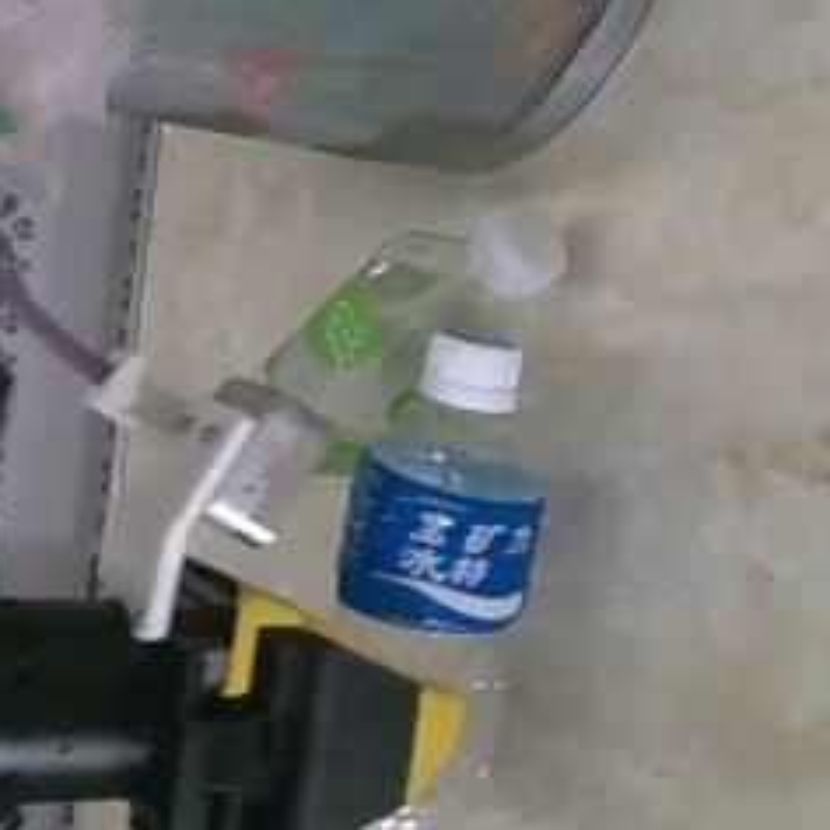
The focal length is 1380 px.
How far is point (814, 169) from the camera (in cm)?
42.5
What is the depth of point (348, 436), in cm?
51.9
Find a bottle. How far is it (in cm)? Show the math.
Location: (443, 516)
Opposite edges: (345, 543), (530, 581)
Span in pixels = √((530 − 345)² + (581 − 543)²) = 189 px
True span ≈ 6.1 cm
Depth = focal length × true span / span in pixels = 1380 × 6.1 / 189 = 44.5 cm
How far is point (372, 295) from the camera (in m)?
0.51
